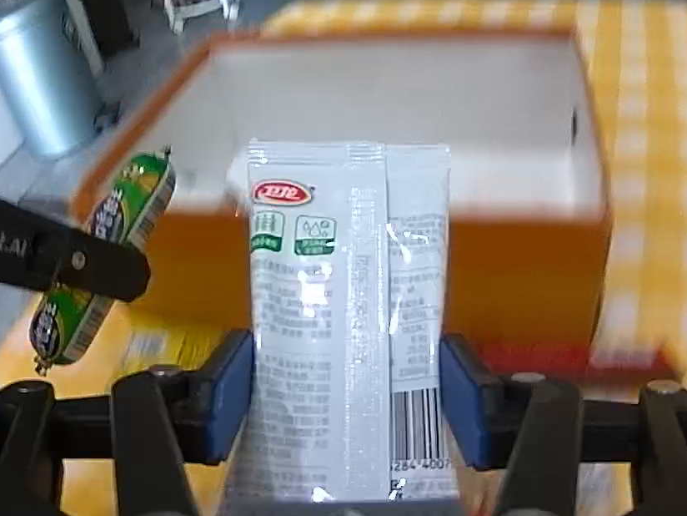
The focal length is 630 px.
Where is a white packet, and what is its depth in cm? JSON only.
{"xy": [318, 422], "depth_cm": 13.2}
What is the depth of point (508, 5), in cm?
72.9
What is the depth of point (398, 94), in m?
0.483
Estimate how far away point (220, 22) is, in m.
2.011
